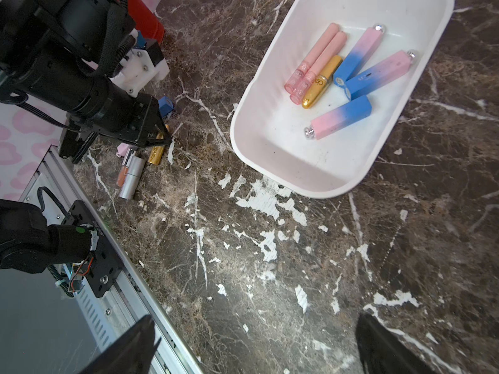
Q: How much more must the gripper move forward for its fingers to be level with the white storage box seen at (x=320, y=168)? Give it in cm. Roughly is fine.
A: 19 cm
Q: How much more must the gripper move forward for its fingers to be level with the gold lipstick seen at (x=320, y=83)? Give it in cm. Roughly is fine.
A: 24 cm
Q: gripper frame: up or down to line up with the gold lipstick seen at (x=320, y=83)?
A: up
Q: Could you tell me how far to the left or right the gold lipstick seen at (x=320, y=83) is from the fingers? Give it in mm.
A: right: 84 mm
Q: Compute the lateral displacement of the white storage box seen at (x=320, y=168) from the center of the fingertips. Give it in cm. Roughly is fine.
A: right: 8 cm
